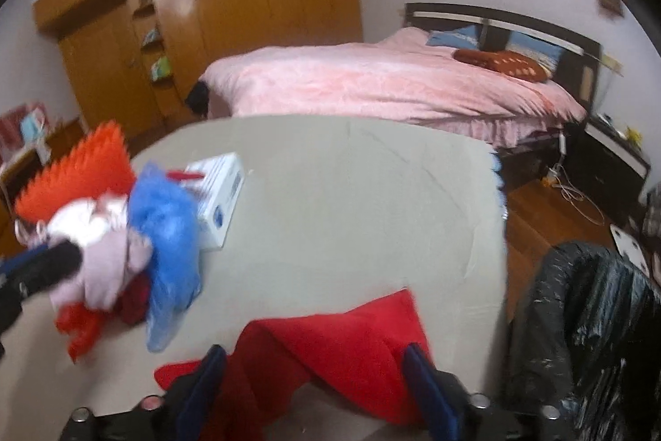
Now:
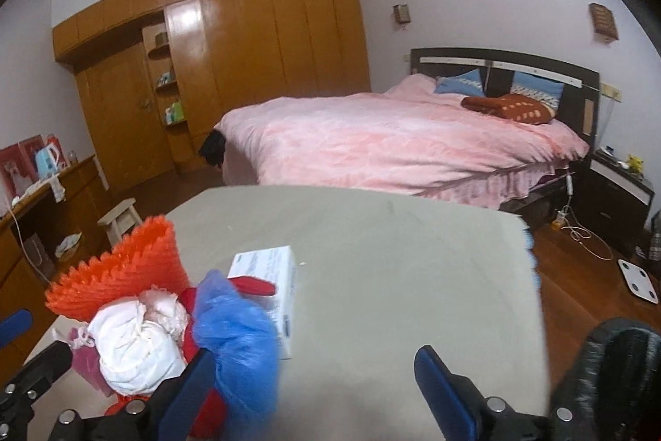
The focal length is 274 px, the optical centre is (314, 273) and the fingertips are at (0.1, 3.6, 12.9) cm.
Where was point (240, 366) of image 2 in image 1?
[157, 235]
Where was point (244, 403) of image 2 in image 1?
[162, 277]
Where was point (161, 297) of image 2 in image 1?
[113, 199]
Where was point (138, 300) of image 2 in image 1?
[92, 200]
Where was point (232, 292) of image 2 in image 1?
[161, 176]
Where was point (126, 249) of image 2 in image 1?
[79, 153]
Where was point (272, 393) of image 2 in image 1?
[190, 265]
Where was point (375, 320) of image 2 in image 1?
[311, 215]
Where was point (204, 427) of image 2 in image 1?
[133, 312]
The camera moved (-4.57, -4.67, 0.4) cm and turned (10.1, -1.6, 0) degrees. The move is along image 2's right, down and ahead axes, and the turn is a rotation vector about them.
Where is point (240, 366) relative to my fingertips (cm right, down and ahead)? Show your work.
In image 1: (157, 235)
Lens distortion: too large to triangulate
Depth ≈ 13.7 cm
Right of the camera ≈ -4.0 cm
Down from the camera ≈ 4.9 cm
From the fingertips = (right, down, depth) - fingertips = (-4.0, 4.9, 13.7) - (0.1, 3.6, 12.9) = (-4.1, 1.3, 0.8) cm
Between the fingers? maybe
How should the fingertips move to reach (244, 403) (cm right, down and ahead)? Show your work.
In image 1: (162, 277)
Lens distortion: too large to triangulate
Depth ≈ 13.9 cm
Right of the camera ≈ -4.0 cm
Down from the camera ≈ 7.4 cm
From the fingertips = (right, down, depth) - fingertips = (-4.0, 7.4, 13.9) - (0.1, 3.6, 12.9) = (-4.1, 3.8, 1.0) cm
Between the fingers? no
